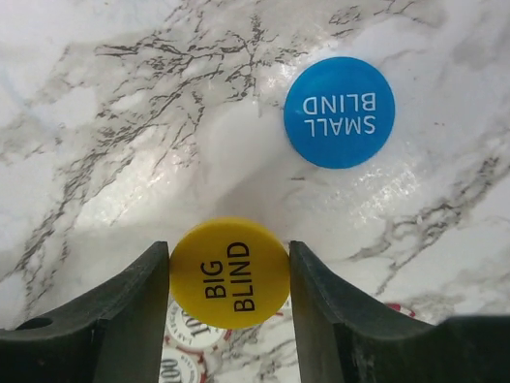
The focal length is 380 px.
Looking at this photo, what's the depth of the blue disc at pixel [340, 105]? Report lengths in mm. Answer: about 172 mm
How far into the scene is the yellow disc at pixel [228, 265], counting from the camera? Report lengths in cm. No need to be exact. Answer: about 15 cm
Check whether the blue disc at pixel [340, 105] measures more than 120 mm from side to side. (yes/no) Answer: no
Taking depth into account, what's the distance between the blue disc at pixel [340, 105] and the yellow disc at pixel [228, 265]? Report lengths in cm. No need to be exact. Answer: about 9 cm
